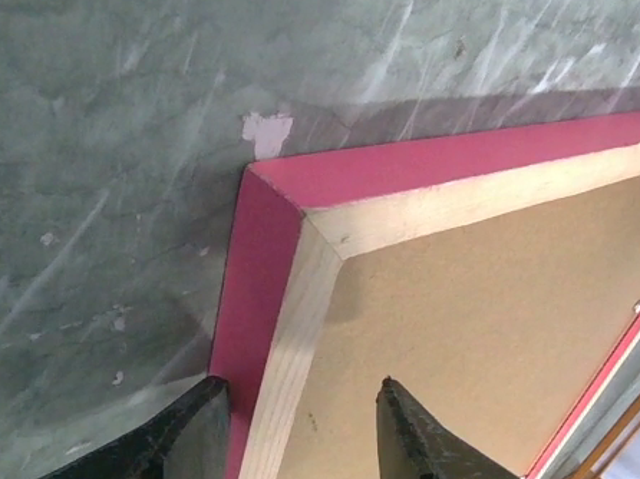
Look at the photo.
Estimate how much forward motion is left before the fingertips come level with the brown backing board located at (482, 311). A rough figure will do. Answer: 6 cm
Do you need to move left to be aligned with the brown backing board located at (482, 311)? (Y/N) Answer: N
